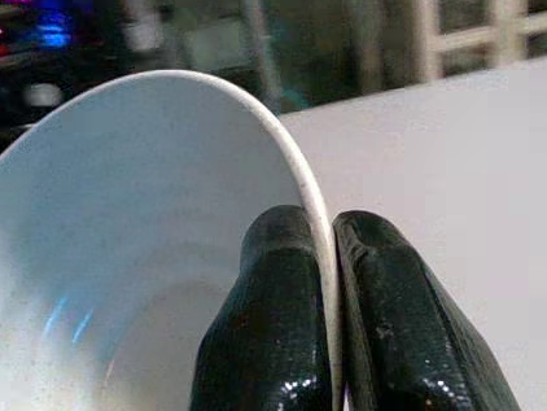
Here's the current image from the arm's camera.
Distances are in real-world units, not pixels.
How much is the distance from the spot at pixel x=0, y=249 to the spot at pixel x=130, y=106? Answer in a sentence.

The actual distance between the spot at pixel x=0, y=249 and the spot at pixel x=130, y=106 is close to 64 millimeters.

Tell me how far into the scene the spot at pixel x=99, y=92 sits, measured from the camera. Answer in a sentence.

The image puts the spot at pixel x=99, y=92 at a depth of 146 millimeters.

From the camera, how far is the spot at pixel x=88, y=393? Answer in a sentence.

In this image, the depth of the spot at pixel x=88, y=393 is roughly 164 millimeters.

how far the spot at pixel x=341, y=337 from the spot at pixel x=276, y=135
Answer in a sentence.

Taking depth into account, the spot at pixel x=341, y=337 and the spot at pixel x=276, y=135 are 42 millimeters apart.

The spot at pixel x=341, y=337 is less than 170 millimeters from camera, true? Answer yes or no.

Yes.

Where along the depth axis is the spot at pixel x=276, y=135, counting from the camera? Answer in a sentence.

Looking through the camera, the spot at pixel x=276, y=135 is about 102 millimeters away.

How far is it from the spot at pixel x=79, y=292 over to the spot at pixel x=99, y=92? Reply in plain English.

Straight-line distance, the spot at pixel x=79, y=292 to the spot at pixel x=99, y=92: 65 millimeters.

